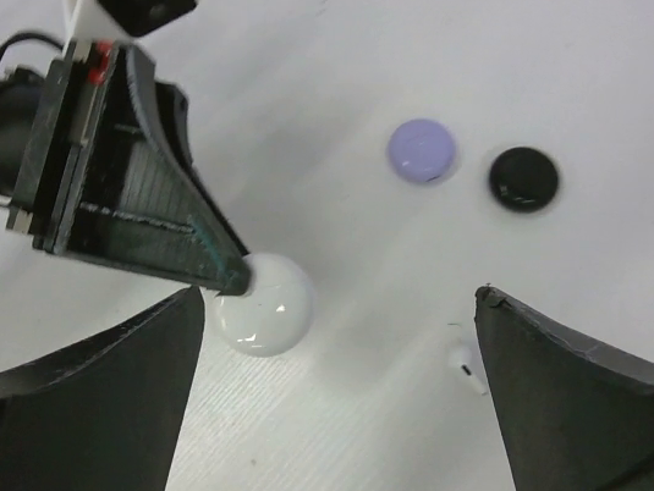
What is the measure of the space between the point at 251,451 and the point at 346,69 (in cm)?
30.3

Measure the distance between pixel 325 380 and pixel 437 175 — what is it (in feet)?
0.54

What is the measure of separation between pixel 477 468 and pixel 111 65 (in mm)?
294

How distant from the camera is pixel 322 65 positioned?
405mm

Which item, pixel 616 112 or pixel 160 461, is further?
pixel 616 112

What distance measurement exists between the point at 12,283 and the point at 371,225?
0.28 metres

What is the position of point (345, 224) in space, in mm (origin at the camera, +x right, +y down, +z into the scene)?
(14, -16, 353)

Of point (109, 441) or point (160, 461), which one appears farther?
point (160, 461)

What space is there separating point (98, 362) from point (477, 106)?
34.9 cm

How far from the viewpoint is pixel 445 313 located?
0.32m

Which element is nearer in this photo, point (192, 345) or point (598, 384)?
point (598, 384)

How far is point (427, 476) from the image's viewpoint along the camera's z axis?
0.951 feet

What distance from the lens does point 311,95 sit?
1.298ft

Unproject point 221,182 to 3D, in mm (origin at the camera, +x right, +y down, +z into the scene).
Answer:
(-83, -50, 381)

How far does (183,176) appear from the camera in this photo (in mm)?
215

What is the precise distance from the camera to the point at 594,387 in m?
0.08

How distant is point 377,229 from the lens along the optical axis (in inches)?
13.72

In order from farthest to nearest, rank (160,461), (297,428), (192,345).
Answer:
1. (297,428)
2. (192,345)
3. (160,461)

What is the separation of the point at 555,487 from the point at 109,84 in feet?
0.71

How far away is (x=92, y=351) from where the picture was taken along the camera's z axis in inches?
3.73

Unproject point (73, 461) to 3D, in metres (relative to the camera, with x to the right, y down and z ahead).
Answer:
(-0.041, 0.035, 0.079)

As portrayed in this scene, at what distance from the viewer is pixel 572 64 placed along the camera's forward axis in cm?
37.0

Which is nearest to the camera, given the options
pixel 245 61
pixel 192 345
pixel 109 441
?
pixel 109 441
